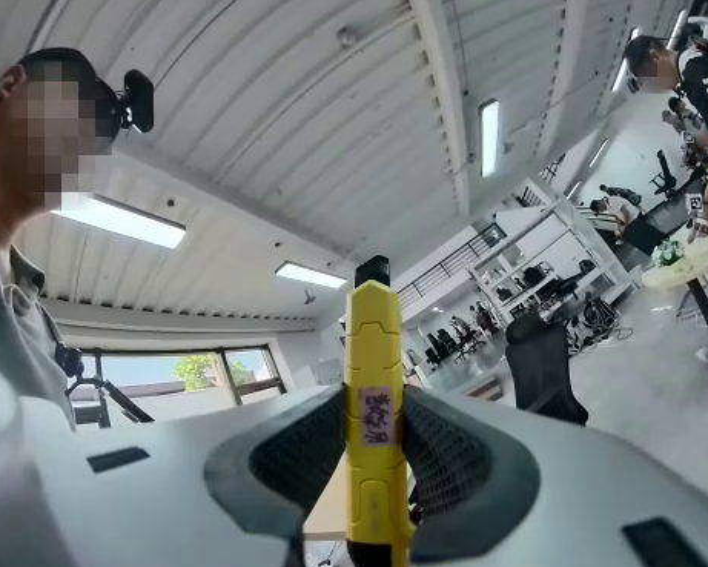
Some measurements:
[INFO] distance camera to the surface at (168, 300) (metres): 2.46
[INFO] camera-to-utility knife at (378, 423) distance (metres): 0.10
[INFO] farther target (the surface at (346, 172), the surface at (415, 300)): surface at (415, 300)
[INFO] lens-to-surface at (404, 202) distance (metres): 3.08
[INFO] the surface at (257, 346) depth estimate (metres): 4.12
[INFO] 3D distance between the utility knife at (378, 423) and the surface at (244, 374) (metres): 4.18
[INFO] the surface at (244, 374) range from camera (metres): 3.59
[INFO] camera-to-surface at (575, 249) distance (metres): 4.80
